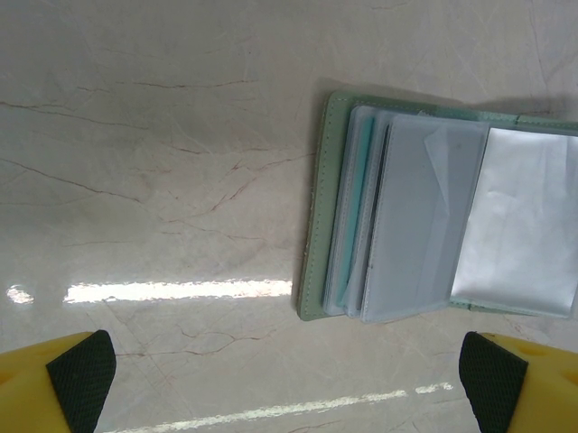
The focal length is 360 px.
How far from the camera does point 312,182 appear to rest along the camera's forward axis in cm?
15.5

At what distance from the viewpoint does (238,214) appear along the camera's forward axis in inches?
5.81

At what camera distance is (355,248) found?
6.13 inches

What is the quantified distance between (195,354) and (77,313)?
52 mm

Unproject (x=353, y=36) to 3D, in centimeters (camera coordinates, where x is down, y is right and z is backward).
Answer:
(-7.3, 2.8, -14.3)

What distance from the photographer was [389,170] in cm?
14.2

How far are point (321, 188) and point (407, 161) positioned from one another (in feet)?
0.121

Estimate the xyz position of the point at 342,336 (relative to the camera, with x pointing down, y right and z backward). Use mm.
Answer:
(62, 31, -185)

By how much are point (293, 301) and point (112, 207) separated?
8.9 centimetres

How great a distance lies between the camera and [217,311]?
15.7 cm

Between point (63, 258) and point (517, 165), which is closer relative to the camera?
point (63, 258)

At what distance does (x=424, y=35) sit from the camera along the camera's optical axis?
153 millimetres

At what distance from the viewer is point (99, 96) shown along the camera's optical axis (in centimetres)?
12.0

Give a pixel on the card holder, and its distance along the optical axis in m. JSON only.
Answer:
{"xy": [424, 226], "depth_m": 0.163}

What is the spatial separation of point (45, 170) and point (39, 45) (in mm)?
40

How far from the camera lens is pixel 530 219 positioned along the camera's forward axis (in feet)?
0.608

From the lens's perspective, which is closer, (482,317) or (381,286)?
(381,286)

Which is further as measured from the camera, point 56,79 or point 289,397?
point 289,397
